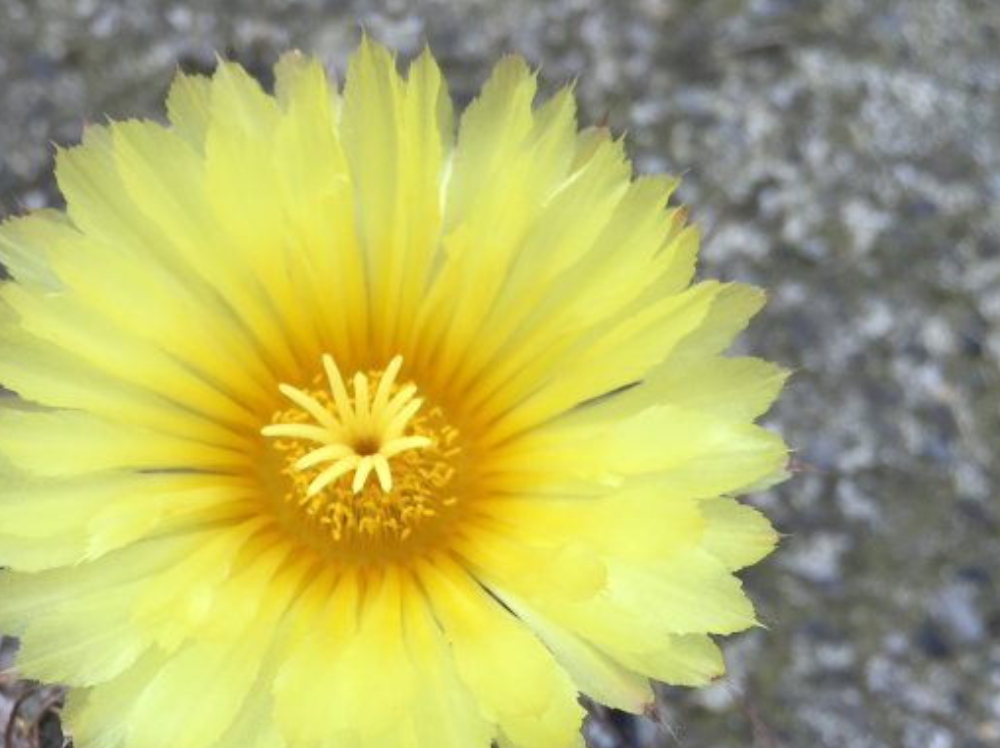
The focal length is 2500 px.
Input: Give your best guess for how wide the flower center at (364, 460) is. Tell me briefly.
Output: My estimate is 19 mm.
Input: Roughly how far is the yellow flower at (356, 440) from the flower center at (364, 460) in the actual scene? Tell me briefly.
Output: It comes to 7 mm.
